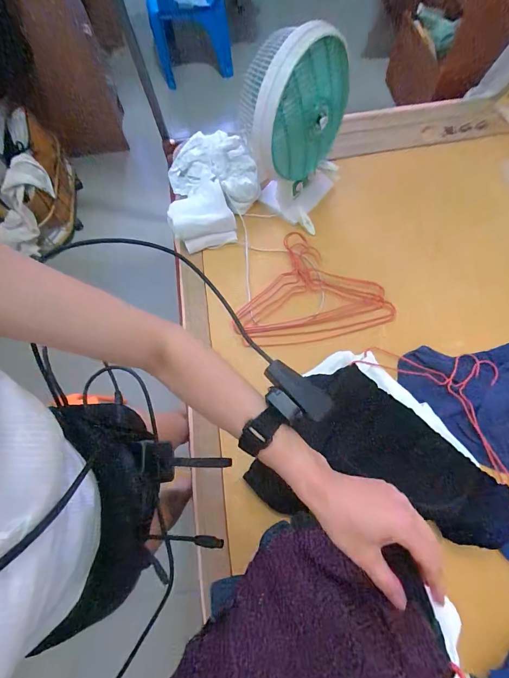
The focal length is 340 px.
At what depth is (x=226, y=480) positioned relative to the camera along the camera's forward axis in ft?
2.514

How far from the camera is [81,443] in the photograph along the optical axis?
396 mm

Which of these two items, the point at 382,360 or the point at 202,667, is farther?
the point at 382,360

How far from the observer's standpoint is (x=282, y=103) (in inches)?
27.09

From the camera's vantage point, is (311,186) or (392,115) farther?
(392,115)

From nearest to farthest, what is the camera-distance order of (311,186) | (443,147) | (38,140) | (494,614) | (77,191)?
(494,614)
(311,186)
(443,147)
(38,140)
(77,191)

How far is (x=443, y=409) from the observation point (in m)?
0.790

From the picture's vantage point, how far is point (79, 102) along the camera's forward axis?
124.4cm

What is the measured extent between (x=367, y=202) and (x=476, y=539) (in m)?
1.004

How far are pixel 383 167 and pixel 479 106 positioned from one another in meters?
0.338

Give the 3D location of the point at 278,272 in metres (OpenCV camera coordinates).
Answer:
(0.066, -0.181, 0.920)

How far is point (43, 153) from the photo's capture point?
146.4 centimetres

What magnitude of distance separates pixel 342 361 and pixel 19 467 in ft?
2.286

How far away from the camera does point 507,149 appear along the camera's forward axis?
1044 millimetres

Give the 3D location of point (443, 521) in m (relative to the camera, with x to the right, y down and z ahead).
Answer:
(0.370, 0.358, 0.663)

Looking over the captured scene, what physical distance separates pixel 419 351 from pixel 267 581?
60.2 centimetres

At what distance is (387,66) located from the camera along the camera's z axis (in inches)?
79.79

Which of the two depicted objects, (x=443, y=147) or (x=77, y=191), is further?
(x=77, y=191)

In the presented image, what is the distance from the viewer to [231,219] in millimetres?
930

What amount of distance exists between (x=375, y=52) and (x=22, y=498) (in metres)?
2.675

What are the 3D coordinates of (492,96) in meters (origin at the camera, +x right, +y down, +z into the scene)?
(0.780, -0.796, 1.108)

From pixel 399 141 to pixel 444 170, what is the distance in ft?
0.565

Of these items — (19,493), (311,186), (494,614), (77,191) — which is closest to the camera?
(19,493)
